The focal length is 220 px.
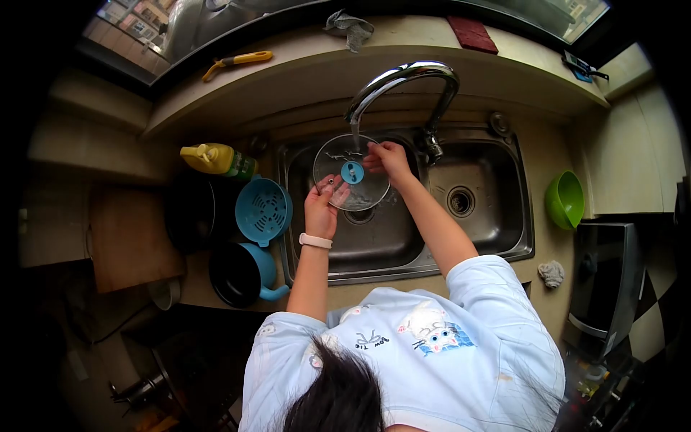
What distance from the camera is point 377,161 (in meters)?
0.460

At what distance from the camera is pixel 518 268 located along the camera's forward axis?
549 millimetres

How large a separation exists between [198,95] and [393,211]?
27.13 inches

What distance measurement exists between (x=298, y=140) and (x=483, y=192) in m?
0.659

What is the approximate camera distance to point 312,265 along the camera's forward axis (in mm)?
395

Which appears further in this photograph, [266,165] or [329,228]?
[266,165]

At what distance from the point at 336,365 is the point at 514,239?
665 millimetres

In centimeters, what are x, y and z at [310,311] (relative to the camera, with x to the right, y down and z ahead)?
(-8.2, 14.5, 37.3)

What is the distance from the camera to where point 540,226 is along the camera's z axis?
20.63 inches

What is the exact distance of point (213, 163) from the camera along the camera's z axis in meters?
0.409

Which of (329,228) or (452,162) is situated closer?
(329,228)

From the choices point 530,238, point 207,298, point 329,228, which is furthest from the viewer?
point 207,298

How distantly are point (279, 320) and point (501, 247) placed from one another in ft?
2.235

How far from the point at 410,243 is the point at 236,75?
68.3 centimetres

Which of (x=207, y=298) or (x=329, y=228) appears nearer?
(x=329, y=228)

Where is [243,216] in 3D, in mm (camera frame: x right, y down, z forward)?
(-338, -42, 600)

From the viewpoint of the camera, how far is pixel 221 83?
0.310 meters

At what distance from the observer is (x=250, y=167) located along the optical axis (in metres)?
0.538

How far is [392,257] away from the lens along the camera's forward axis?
72.2 cm

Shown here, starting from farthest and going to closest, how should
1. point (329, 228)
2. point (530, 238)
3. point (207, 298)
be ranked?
point (207, 298) → point (530, 238) → point (329, 228)

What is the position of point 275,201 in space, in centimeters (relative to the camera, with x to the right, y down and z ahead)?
(-23.0, -8.4, 60.0)

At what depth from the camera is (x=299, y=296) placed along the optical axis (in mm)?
377

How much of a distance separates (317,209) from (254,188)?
32.6 centimetres
